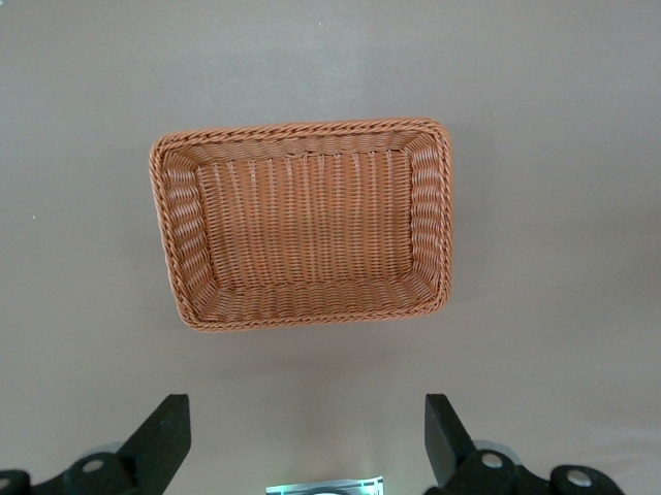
### quick check: the point at (67, 202) or the point at (118, 414) closer to cam?
The point at (67, 202)

### quick check: the point at (287, 98) or the point at (56, 453) closer to cam?
The point at (287, 98)

### quick check: the point at (359, 460) or the point at (338, 318) closer to cam?
The point at (338, 318)

### For the log: distance between the point at (338, 318) and the point at (56, 453)? (Unit: m)
0.498 m

### Is the gap between the camera and the point at (446, 311) smaller than 0.44 m?
No

### Can you estimate how far the point at (359, 460) is from the point at (287, 98)? (Unit: m)
0.553 m

### Find the distance between the point at (67, 202) and the point at (446, 311). (Unit: m)
0.534 m

